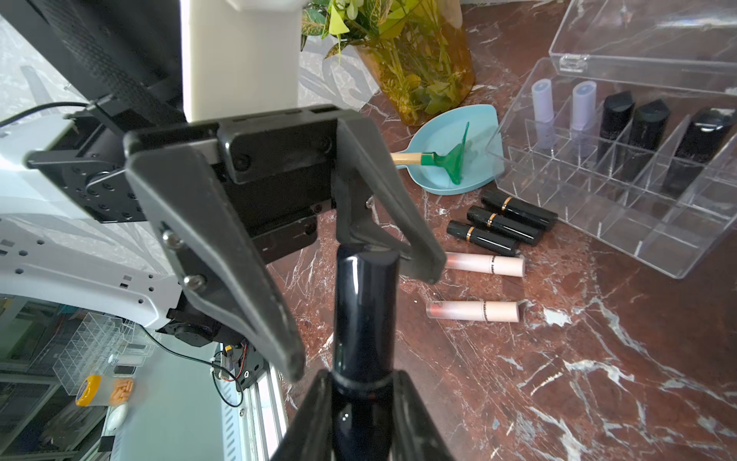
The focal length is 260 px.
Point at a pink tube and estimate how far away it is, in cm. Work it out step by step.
Location: (482, 311)
Edges: (426, 309), (518, 312)
Apparent size = √((518 − 426)² + (312 − 309)²) = 92 px
True size ≈ 9.2 cm
Depth = focal length × true size ÷ apparent size = 260 × 9.2 ÷ 92 = 26.0 cm
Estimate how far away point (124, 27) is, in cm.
12.1
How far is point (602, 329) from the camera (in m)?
0.222
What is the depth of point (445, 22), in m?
0.368
